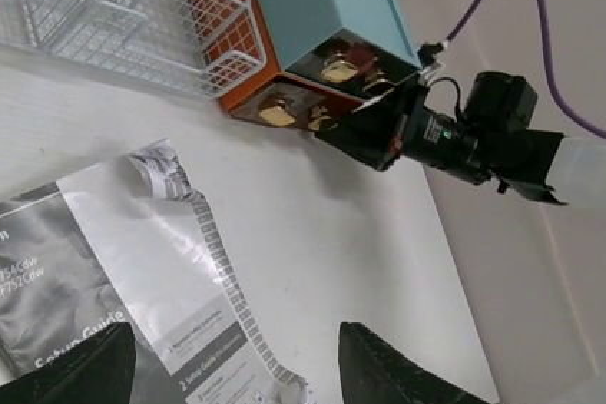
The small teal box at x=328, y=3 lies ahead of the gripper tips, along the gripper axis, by 392mm.
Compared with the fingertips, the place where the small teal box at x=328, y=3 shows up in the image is higher.
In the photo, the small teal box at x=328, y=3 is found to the right of the gripper.
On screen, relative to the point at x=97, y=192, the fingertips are lower.
